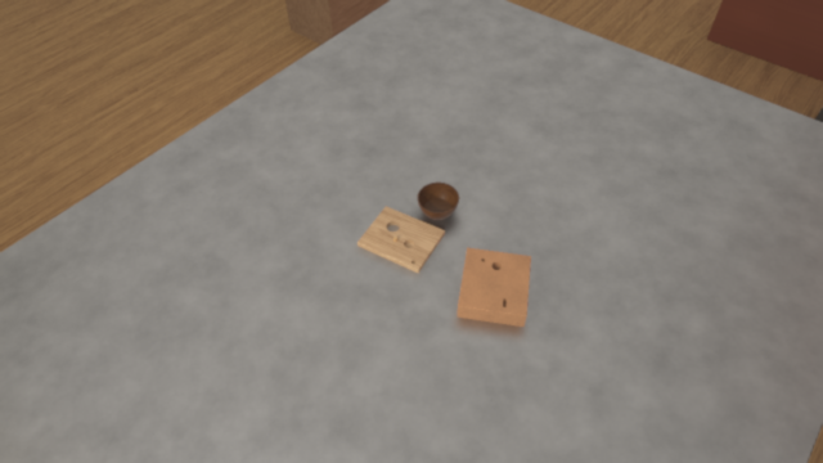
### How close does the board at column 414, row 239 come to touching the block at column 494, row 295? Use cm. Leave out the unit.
5

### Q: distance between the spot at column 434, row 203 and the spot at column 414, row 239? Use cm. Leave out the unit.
9

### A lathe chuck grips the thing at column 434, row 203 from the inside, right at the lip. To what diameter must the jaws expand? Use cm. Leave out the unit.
7

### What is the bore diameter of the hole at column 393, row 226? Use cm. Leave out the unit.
2

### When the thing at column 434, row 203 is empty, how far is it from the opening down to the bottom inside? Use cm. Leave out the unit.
3

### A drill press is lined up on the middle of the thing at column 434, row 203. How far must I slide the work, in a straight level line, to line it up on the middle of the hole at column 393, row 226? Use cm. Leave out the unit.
9

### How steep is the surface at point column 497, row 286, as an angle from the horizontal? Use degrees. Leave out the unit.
0

